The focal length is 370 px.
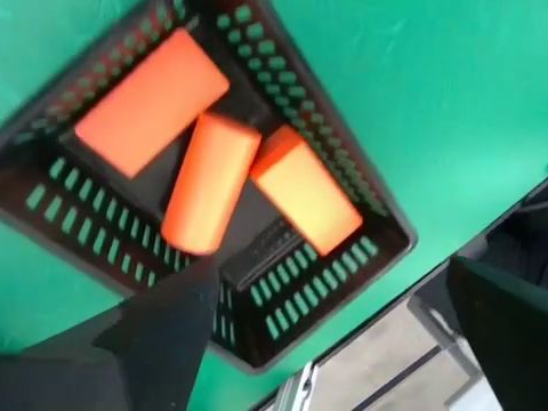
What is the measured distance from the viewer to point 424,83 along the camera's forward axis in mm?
224

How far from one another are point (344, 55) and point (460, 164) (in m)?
0.130

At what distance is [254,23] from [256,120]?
2.55 inches

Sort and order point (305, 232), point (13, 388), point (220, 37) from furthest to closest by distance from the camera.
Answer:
1. point (305, 232)
2. point (220, 37)
3. point (13, 388)

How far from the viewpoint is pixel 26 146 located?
15.0 centimetres

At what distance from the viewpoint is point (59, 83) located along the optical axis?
0.129 m

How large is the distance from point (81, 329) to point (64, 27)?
14.1cm

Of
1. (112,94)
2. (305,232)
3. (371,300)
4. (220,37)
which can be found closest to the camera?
(112,94)

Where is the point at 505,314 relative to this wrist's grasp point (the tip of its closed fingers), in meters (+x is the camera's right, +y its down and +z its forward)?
(0.033, 0.004, -0.032)

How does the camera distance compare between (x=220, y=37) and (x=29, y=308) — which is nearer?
(x=220, y=37)

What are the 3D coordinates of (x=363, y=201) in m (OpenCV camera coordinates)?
(0.050, -0.002, 0.204)

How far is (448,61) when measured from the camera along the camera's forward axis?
0.222 m

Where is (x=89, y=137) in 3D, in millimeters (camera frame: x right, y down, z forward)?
(-77, -29, 161)

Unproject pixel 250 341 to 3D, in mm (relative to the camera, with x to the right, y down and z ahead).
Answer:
(-13, 81, 219)

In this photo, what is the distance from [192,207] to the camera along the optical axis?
180mm

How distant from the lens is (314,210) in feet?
0.622

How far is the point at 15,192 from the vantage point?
0.148m

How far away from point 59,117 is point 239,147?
0.234 ft

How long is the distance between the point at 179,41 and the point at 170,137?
4.0 centimetres

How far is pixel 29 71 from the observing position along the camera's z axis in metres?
0.160

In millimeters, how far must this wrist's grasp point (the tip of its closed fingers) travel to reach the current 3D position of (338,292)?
103

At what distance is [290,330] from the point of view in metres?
0.211

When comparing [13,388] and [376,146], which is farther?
[376,146]

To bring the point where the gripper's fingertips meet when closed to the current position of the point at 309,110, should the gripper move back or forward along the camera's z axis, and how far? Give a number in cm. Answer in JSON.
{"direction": "forward", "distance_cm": 5.5}

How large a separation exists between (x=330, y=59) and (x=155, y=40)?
90 mm

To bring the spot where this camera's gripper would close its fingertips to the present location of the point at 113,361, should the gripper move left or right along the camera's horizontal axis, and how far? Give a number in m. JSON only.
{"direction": "left", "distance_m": 0.043}

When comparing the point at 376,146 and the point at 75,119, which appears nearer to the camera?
the point at 75,119
